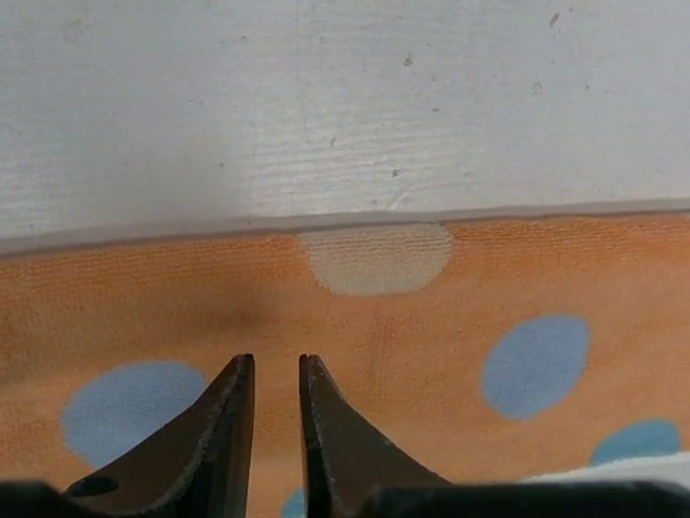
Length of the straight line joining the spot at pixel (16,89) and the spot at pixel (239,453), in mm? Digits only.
96
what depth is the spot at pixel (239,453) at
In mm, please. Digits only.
108
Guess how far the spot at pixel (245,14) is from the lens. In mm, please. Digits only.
136
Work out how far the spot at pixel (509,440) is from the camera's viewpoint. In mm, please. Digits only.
226
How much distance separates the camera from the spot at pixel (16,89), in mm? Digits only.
127
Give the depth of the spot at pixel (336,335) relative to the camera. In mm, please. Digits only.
180
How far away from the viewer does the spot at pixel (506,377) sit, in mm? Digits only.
211
